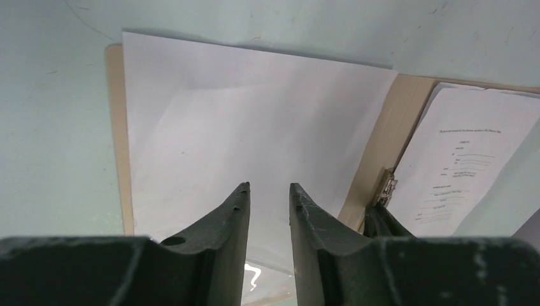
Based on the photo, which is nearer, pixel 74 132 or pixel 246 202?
pixel 246 202

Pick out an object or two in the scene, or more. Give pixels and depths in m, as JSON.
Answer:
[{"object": "white sheet", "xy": [255, 115], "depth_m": 0.206}, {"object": "clip", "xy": [386, 189], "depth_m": 0.319}]

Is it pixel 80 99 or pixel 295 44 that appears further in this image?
pixel 295 44

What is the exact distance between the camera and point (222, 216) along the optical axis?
0.096 metres

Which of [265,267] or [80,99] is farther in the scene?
[265,267]

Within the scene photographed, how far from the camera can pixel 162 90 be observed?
0.172 meters

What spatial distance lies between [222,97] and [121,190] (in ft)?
0.326

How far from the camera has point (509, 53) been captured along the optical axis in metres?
0.283

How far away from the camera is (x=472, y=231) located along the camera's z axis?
51.0cm

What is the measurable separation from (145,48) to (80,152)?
79mm

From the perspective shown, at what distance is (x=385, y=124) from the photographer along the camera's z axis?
0.871 feet

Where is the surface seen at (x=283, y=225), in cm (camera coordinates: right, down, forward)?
(1.1, 7.5, 28.5)

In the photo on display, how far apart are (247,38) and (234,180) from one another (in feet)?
0.366

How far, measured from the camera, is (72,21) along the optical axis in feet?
0.452

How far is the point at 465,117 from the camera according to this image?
31.1cm

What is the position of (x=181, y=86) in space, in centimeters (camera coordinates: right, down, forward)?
(-5.8, -4.3, 17.5)

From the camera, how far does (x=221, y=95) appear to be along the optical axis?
0.617 ft

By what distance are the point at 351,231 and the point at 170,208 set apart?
174 mm
